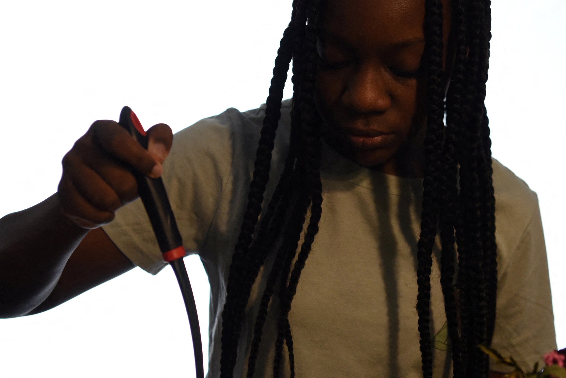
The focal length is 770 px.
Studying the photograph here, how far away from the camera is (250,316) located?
3.58ft

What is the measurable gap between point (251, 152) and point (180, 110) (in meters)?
1.22

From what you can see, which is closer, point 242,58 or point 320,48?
point 320,48

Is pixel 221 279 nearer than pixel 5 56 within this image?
Yes

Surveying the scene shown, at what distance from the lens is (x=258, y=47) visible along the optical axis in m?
2.26

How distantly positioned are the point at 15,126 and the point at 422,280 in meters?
1.74

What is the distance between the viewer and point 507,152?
217 centimetres

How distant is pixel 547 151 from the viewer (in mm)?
2145

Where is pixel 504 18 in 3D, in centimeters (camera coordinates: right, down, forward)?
(62, -48, 213)

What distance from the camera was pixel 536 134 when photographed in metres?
2.14

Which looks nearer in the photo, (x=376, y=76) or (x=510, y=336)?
(x=376, y=76)

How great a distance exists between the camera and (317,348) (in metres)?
1.07

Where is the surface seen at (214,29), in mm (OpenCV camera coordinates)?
(-202, -474, 2267)

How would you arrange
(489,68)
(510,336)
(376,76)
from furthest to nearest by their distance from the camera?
1. (489,68)
2. (510,336)
3. (376,76)

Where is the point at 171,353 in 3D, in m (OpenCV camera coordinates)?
(-0.34, 0.50, 2.38)

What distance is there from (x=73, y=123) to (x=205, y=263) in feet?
4.33

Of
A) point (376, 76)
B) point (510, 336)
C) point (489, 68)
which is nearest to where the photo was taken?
point (376, 76)

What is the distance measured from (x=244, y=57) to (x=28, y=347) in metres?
1.13

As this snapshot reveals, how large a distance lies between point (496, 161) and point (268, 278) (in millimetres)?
408

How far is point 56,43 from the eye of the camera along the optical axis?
2340 mm

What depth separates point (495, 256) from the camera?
1053mm

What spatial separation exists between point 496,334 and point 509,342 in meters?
0.02

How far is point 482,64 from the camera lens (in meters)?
0.98
